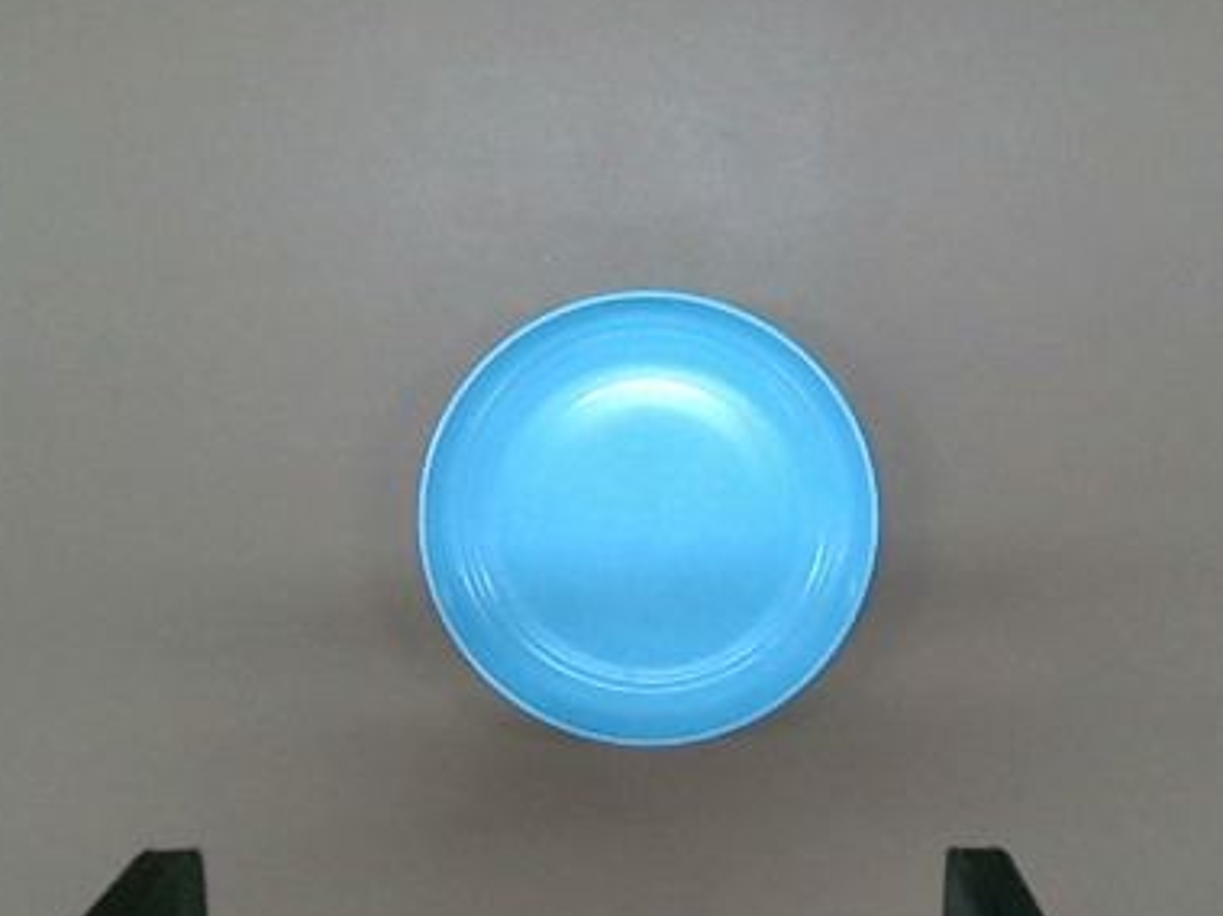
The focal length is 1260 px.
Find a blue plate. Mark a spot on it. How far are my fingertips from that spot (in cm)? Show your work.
Where the fingertips would meet: at (580, 877), depth: about 16.4 cm
Blue plate: at (643, 488), depth: about 55.6 cm
Ahead = object depth - fingertip depth = 55.6 - 16.4 = 39.2 cm
Right of the fingertips: about 0.4 cm
Down from the fingertips: about -2.5 cm
Distance = sqrt(ahead^2 + right^2 + down^2) = sqrt(39.2^2 + 0.4^2 + (-2.5)^2) = 39.3 cm
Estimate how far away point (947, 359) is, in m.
0.56
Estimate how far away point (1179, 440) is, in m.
0.56
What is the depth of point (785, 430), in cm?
55.1
